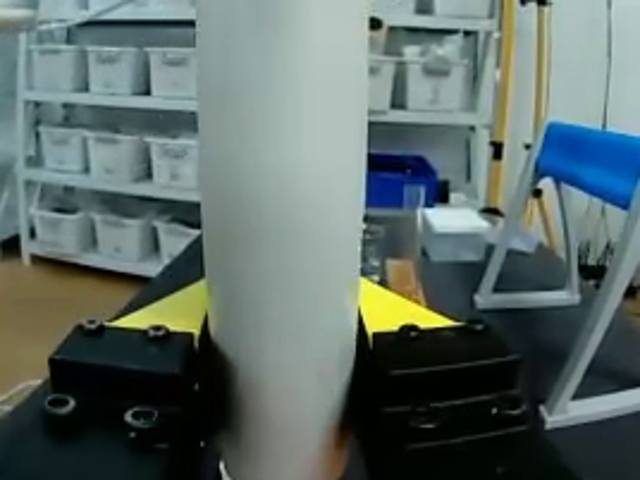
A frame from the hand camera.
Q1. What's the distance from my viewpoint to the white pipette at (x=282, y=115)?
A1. 6.1cm

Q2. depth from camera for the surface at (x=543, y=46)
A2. 207.1cm

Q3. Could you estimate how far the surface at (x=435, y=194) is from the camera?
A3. 222.5cm

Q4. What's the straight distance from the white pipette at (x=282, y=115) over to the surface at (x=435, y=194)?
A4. 223.3cm

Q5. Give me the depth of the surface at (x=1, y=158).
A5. 259.1cm

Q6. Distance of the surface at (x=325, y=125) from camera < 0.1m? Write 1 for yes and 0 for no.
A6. 1

